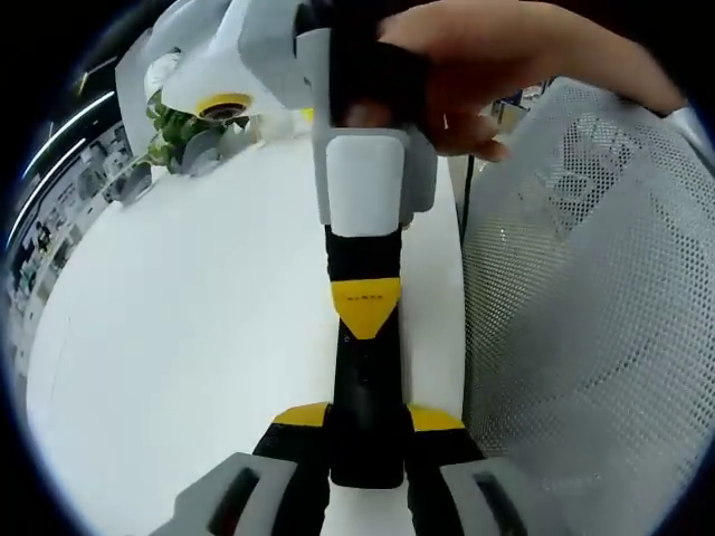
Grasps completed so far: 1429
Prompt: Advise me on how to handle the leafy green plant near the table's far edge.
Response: Move it gently by its base or container, if it has one, so the leaves aren't crushed.

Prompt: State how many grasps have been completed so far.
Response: So far, 1429 grasps have been completed.

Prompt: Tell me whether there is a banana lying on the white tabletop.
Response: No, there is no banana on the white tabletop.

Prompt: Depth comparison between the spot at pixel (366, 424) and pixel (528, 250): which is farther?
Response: pixel (528, 250)

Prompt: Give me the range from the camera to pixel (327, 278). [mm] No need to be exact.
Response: 179 mm

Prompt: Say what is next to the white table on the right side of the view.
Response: A light grey perforated mesh surface is next to the white table on the right.

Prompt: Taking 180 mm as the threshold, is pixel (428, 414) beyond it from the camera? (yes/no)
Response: no

